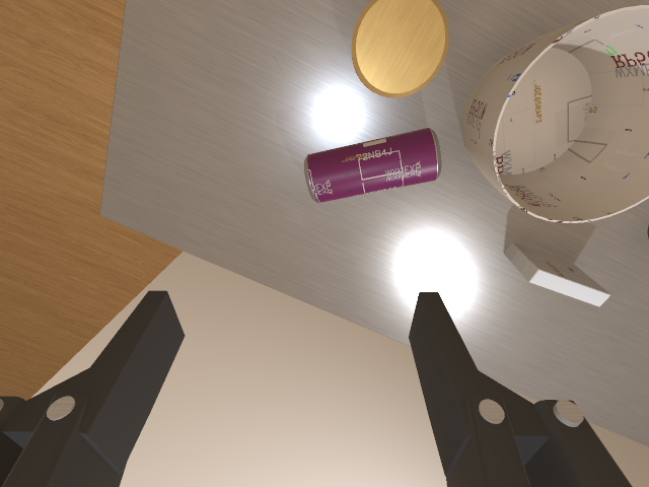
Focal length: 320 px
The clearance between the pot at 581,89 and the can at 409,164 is 2.7 cm.
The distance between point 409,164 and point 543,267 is 18.6 cm.
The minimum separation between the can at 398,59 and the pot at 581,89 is 4.0 cm.
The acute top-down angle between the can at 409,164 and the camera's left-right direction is 13 deg.
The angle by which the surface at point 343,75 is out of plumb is 90 deg.
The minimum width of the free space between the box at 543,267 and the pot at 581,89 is 7.5 cm.
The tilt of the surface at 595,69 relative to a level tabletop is 81 deg.
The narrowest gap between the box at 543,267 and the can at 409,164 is 13.7 cm.
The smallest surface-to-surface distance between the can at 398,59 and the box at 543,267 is 21.6 cm.
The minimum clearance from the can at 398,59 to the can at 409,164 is 3.3 cm.
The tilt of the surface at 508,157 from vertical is 90 deg.
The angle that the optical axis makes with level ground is 63 deg.
